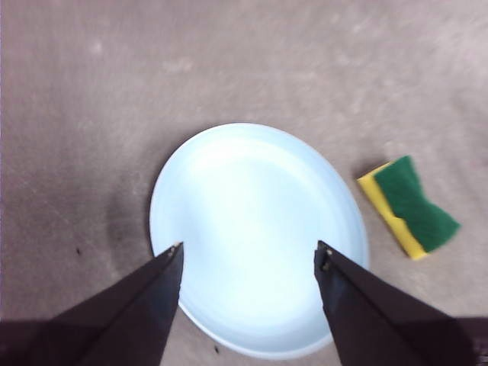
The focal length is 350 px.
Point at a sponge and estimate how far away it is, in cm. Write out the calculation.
Position in the image: (421, 225)
Endpoints: (382, 165), (438, 246)
Apparent size = sqrt((438 - 382)^2 + (246 - 165)^2) = 98 px
Actual size ≈ 10.2 cm
Distance = focal length * actual size / apparent size = 350 * 10.2 / 98 = 36.4 cm
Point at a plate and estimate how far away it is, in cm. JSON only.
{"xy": [249, 197], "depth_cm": 32.8}
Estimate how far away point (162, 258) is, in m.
0.114
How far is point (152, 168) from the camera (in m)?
0.306
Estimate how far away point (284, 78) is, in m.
0.428
